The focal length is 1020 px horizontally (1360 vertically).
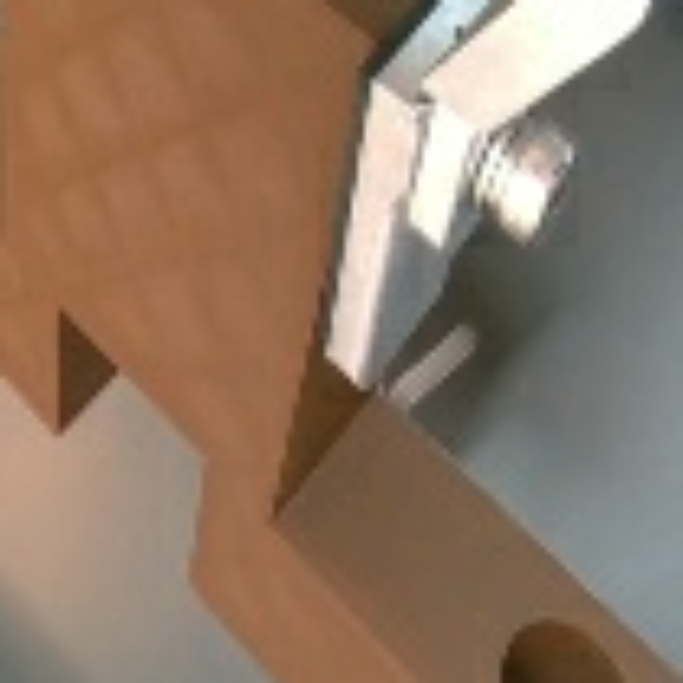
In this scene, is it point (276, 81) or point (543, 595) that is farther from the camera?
point (543, 595)

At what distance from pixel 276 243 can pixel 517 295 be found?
30.0 centimetres

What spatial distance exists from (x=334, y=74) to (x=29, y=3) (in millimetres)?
52

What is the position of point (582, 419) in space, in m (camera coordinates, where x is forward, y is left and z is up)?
(0.414, -0.090, -0.023)

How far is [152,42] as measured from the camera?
126 millimetres

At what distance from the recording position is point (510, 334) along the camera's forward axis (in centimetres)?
41.9

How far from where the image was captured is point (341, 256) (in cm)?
12.7

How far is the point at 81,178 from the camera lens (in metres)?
0.149

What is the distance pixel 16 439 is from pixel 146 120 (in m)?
0.369

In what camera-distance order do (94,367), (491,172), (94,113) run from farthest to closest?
(94,367) → (94,113) → (491,172)

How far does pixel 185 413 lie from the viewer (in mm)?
159

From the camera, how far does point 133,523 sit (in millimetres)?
460

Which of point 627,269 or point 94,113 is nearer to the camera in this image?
point 94,113

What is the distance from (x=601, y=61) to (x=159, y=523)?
0.233 metres

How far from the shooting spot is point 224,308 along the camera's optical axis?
0.140 metres

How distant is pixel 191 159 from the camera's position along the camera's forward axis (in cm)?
13.1

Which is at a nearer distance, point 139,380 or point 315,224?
point 315,224

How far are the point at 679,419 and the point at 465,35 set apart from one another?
320 mm

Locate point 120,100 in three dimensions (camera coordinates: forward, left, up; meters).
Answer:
(0.135, 0.030, 0.024)

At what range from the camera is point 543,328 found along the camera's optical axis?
417 mm

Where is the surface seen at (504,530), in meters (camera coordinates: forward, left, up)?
(0.169, -0.025, -0.023)

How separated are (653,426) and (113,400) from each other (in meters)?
0.226

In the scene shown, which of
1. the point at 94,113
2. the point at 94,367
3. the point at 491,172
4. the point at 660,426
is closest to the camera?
the point at 491,172
